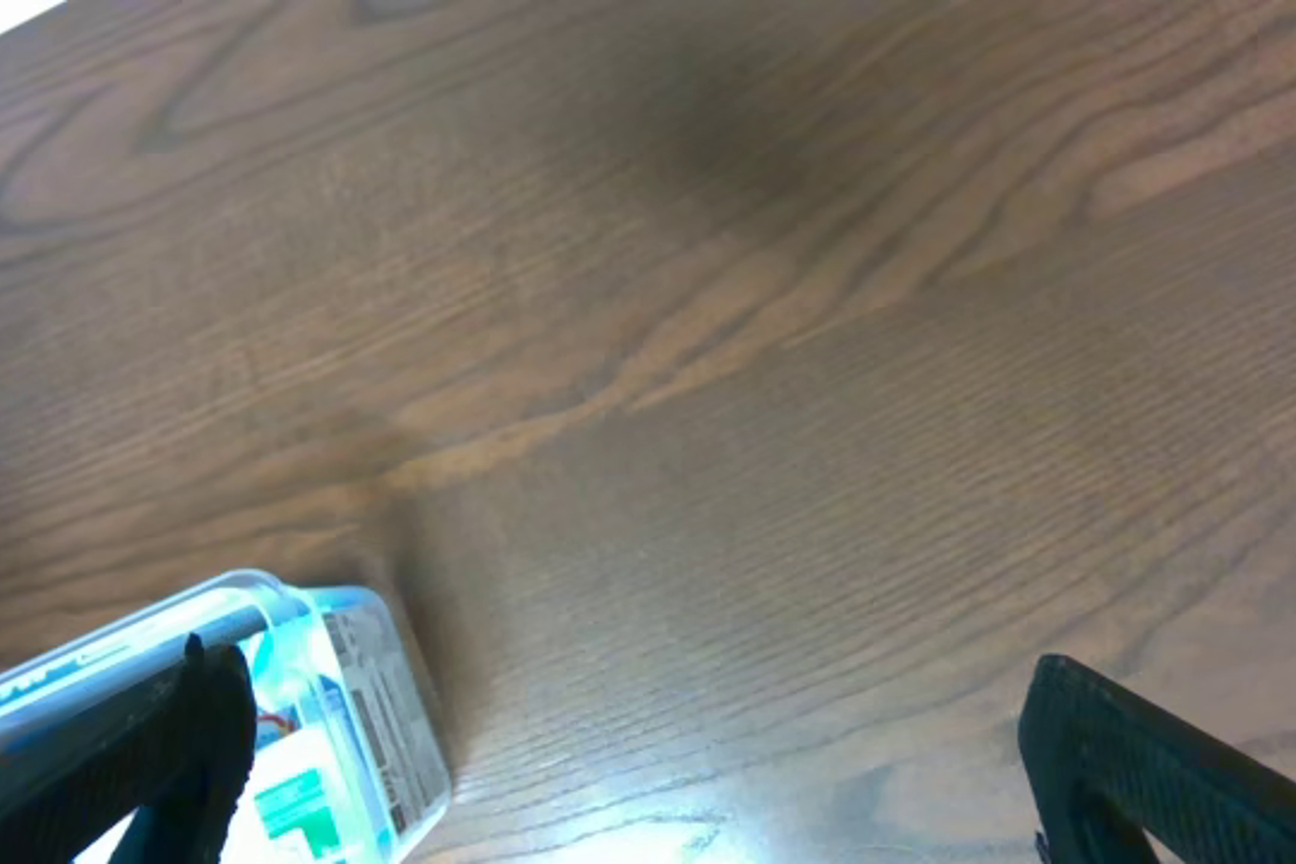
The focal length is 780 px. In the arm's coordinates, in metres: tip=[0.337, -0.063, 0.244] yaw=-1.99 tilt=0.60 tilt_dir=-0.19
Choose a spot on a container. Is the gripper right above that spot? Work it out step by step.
Container: at (346, 793)
Where the gripper would land: (730, 598)
Error right in the picture ≈ -0.141 m
Error up in the picture ≈ -0.071 m
Picture right, in the arm's axes = (cos(yaw), sin(yaw)) = (cos(-1.99), sin(-1.99)) = (-0.407, -0.913)
Picture up, in the arm's axes = (-sin(yaw), cos(yaw)) = (0.913, -0.407)
Move = error right × picture right + error up × picture up = -0.141 × (-0.407, -0.913) + (-0.071) × (0.913, -0.407) = (-0.007, 0.158) m
New position = tip + move = (0.337, -0.063) + (-0.007, 0.158) = (0.330, 0.095) m
Length of the move = √((-0.007)² + 0.158²) = 0.158 m
Lined up (within 0.02 m)? 0.158 ≥ 0.02, so no
